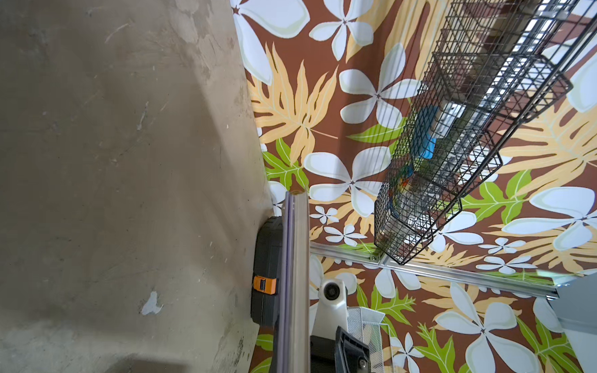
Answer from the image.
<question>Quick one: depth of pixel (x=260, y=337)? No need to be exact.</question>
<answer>Approximately 722 millimetres.</answer>
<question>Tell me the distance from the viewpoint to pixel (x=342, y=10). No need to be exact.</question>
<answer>Pixel (x=342, y=10) sits about 325 millimetres away.</answer>
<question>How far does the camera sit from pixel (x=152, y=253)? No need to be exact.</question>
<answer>It's about 221 millimetres away.</answer>
